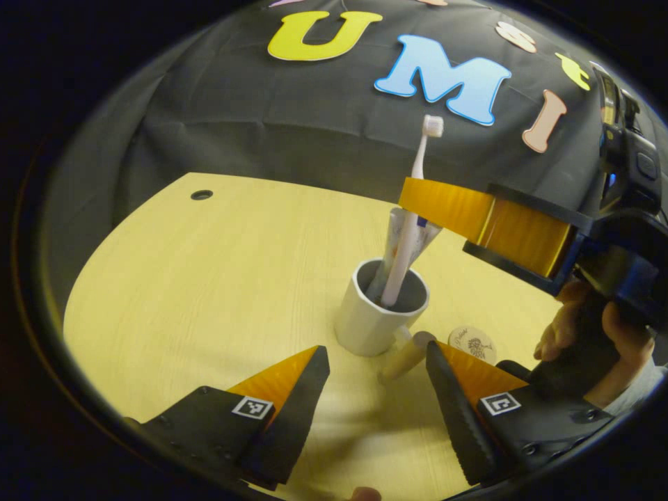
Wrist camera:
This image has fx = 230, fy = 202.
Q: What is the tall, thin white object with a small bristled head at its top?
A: Toothbrush
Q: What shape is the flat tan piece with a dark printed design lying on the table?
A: Round, like a disc
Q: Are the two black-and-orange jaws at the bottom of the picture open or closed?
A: Open
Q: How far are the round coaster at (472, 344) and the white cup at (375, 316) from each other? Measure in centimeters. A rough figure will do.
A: 23
